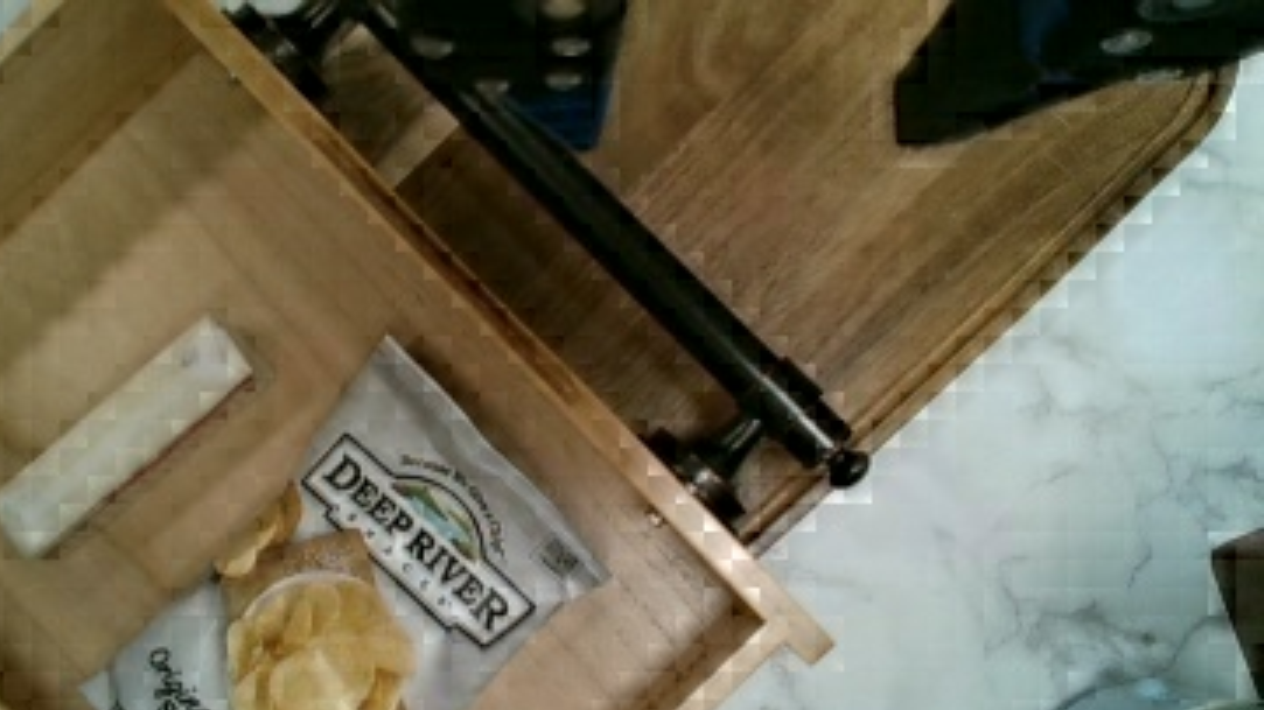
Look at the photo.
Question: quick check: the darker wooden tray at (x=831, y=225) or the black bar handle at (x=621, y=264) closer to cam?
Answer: That's the black bar handle.

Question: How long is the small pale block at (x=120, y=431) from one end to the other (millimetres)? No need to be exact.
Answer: Approximately 116 mm.

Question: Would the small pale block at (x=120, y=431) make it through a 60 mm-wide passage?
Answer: yes

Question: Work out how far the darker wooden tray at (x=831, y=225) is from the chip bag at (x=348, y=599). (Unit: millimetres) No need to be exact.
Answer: I get 251 mm.

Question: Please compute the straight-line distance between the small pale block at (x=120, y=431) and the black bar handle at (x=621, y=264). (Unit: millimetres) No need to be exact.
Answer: It comes to 203 mm.

